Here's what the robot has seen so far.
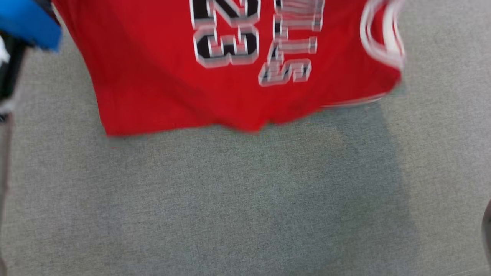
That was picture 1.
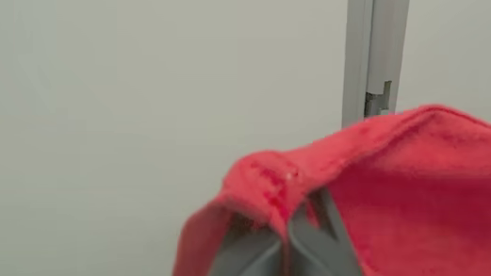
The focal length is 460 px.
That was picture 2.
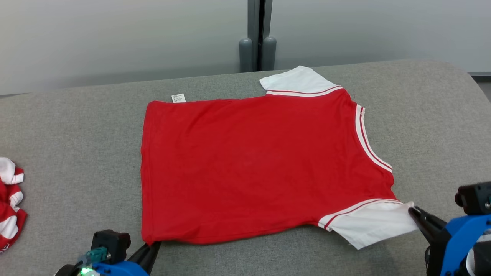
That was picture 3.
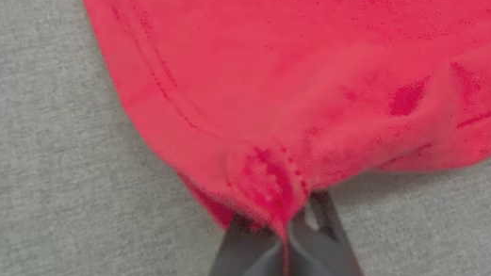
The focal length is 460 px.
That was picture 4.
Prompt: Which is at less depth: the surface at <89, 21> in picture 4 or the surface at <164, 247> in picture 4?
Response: surface at <164, 247> in picture 4

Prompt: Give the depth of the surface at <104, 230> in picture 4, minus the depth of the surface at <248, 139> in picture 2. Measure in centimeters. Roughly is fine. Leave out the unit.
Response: -34

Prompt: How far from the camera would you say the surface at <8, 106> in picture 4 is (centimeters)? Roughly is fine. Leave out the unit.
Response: 17

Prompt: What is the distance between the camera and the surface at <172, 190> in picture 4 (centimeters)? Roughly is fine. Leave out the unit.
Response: 16

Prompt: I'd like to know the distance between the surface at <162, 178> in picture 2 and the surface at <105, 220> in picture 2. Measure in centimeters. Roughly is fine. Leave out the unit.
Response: 7

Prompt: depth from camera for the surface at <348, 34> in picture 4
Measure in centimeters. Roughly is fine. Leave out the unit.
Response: 18

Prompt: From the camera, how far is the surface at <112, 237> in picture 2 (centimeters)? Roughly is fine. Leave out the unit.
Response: 50

